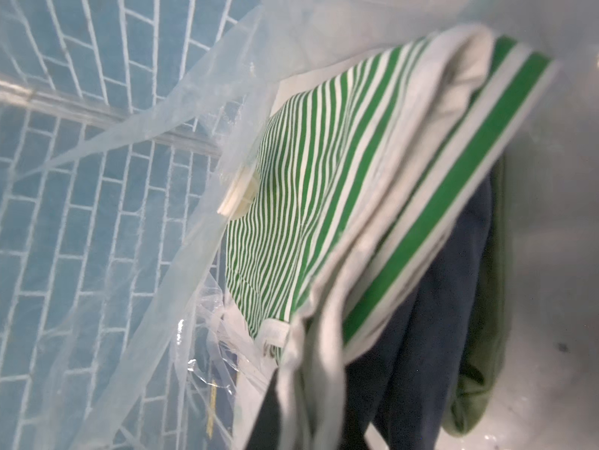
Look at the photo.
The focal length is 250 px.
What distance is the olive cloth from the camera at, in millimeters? 109
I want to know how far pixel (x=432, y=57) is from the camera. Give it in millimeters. 65
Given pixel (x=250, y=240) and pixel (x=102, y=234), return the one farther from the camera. pixel (x=102, y=234)
